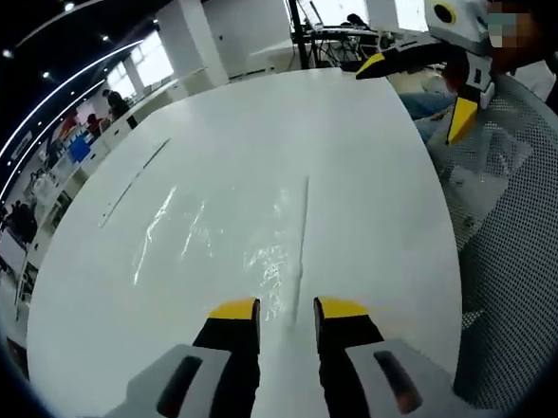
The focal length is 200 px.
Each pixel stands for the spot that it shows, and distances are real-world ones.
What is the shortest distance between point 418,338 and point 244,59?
4983 mm

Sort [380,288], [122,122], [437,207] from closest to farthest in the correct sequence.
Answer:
[380,288] → [437,207] → [122,122]

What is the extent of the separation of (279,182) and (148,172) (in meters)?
0.332

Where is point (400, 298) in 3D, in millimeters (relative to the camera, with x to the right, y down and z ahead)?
(99, 74, 131)

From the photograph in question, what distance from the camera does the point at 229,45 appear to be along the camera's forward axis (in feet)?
10.947

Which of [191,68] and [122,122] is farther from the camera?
[191,68]

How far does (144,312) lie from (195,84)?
3949 millimetres

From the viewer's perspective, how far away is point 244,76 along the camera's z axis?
3.830 m

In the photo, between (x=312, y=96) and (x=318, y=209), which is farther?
(x=312, y=96)

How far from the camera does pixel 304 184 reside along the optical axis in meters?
0.238

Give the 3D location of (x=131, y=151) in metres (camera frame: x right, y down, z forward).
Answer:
(-0.540, -0.206, 0.564)

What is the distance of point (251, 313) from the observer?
0.089 meters

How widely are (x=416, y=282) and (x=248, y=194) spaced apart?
0.691 ft

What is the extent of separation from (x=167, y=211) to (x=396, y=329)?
1.045 feet

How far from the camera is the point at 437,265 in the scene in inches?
5.29

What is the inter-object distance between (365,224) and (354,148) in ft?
0.415

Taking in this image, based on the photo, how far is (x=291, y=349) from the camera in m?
0.130

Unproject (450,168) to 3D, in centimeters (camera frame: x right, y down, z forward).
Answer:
(22.1, -5.2, 18.5)

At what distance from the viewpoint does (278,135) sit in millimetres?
326

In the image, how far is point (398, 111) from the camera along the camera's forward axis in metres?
0.302

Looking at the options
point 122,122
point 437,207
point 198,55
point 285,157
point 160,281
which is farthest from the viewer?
point 198,55

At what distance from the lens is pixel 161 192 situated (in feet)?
1.024
